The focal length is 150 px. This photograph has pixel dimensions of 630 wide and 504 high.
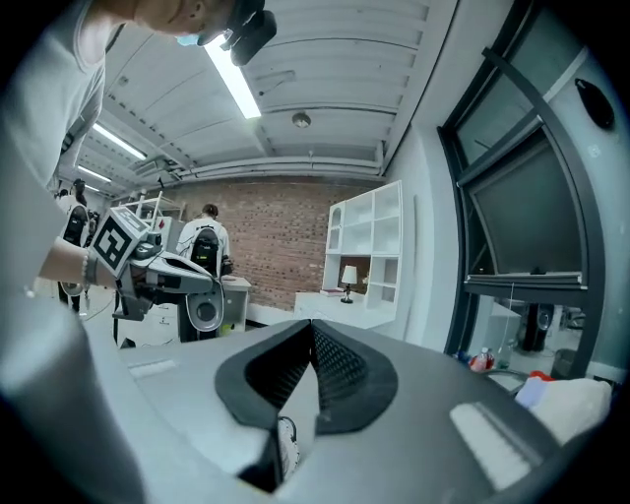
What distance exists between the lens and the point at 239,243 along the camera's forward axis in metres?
2.397

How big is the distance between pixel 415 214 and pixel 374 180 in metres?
1.224

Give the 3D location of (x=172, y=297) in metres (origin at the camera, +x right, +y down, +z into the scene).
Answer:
(-0.223, 0.081, 0.190)

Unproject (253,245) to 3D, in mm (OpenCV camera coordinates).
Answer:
(-897, -51, 2353)

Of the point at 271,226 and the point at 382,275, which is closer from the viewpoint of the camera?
the point at 382,275

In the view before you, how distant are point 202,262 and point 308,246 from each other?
1408 millimetres

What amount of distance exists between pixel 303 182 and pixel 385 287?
1.965m

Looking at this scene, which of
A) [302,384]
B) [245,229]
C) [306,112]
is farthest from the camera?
[245,229]

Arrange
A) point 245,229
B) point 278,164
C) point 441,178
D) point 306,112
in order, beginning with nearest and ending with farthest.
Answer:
point 441,178, point 306,112, point 278,164, point 245,229

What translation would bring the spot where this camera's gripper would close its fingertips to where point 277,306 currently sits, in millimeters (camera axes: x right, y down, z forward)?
(-477, 834, 2078)

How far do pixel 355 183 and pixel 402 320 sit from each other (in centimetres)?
200.0

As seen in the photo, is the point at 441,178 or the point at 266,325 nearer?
the point at 441,178

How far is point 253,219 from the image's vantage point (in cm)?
240.8

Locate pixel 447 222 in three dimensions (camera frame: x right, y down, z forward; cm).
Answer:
(106.8, -19.9, 90.6)

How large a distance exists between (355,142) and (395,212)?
4.226 feet

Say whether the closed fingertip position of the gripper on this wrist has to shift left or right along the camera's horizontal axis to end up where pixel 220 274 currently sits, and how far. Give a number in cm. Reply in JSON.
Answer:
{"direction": "left", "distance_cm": 78.1}

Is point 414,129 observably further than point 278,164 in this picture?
No

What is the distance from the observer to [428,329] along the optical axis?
33.12 inches

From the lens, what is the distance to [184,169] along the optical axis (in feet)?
8.254

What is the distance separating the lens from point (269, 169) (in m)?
2.246

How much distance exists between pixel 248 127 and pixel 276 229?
1.510 m

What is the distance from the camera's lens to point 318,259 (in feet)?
7.116

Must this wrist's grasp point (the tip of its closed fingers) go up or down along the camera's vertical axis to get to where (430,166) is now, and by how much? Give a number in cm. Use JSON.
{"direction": "up", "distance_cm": 74.9}

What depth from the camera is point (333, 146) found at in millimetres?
2027

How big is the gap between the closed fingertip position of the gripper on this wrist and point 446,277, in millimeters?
1279

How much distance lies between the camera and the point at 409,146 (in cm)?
128.2

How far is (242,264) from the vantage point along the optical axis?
7.706ft
